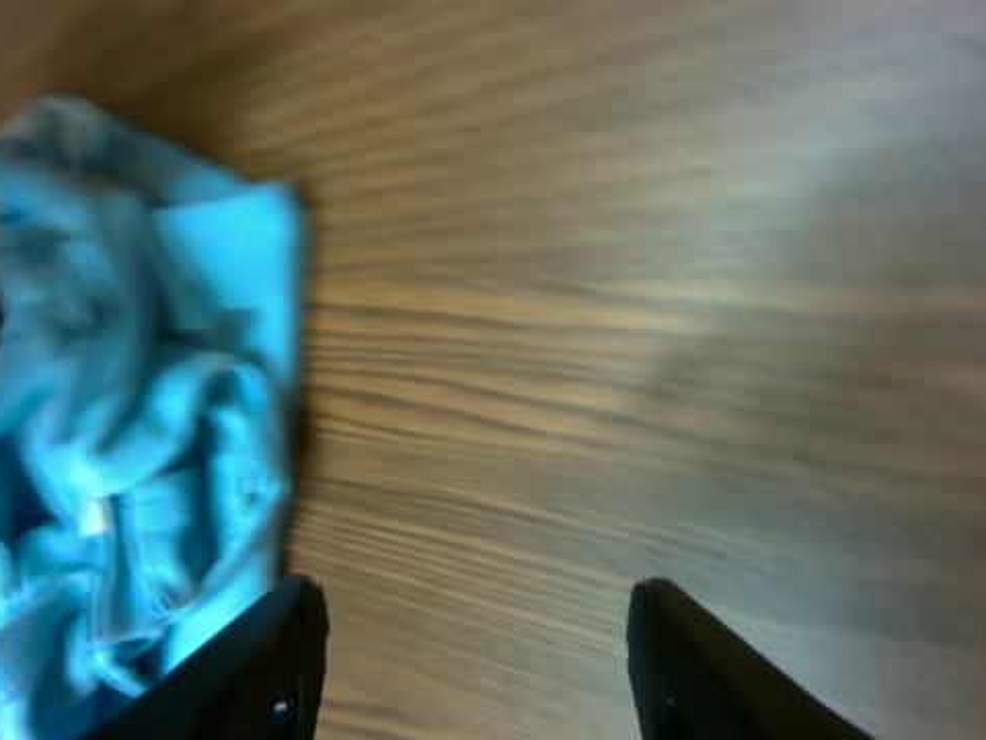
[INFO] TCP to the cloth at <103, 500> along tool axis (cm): 12
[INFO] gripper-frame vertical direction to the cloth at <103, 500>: down
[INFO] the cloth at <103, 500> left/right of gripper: left
